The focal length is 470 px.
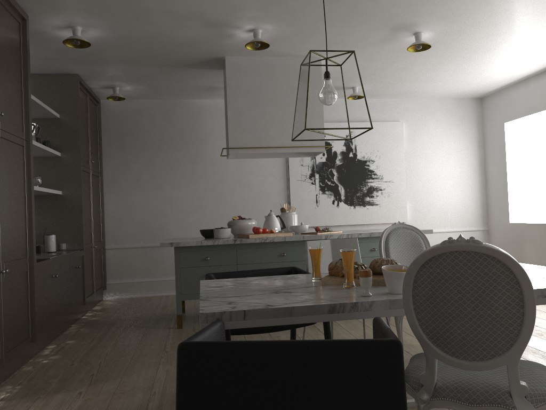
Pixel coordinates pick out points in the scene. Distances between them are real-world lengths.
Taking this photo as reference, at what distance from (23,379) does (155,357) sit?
77cm

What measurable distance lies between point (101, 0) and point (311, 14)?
4.81 ft

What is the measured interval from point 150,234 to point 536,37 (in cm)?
450

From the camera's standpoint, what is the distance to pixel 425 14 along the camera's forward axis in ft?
11.7

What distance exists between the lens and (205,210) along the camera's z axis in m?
5.82

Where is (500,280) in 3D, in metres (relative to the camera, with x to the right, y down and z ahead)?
(0.63, 0.21, 1.31)

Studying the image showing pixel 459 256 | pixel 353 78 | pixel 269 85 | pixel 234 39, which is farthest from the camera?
pixel 353 78

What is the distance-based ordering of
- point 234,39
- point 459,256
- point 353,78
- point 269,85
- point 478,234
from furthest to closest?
point 478,234
point 353,78
point 269,85
point 234,39
point 459,256

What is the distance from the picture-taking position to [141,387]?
2.58 metres

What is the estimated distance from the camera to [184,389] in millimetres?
1185

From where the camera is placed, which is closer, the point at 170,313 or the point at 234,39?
the point at 234,39

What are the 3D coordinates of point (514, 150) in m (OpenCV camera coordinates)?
(3.05, -0.68, 5.97)

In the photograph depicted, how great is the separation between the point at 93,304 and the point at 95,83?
2.35 meters

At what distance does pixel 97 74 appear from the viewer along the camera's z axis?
15.4 feet

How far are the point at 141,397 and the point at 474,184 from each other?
5.35 m

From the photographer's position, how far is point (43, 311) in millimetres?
3415

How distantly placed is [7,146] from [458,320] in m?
2.77

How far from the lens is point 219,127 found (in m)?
5.88

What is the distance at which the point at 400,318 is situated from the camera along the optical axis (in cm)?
272

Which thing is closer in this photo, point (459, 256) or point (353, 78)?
point (459, 256)

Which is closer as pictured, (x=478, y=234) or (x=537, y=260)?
(x=537, y=260)

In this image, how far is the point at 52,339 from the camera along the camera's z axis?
12.1 feet

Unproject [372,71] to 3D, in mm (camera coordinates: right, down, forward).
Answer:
(1045, -1403, 4967)
